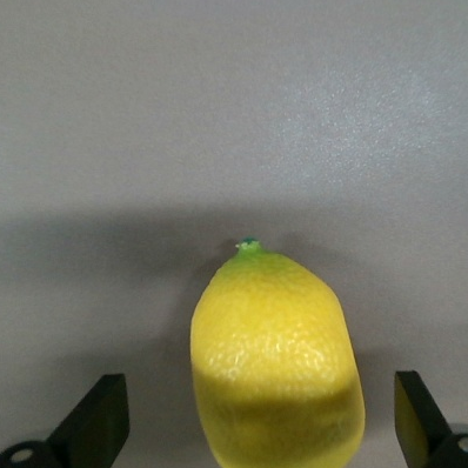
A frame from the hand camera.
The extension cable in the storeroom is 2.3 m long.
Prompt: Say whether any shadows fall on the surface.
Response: Yes, they do.

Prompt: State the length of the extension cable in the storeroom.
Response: The extension cable in the storeroom is 2.3 m long.

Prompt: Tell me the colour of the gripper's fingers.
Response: The gripper's fingers are black.

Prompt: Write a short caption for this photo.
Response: A lemon with a green tip sits on a plain surface between two gripper fingers.

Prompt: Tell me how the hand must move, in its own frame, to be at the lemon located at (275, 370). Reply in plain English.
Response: Head 6 mm right, 16 mm up and 26 mm back.

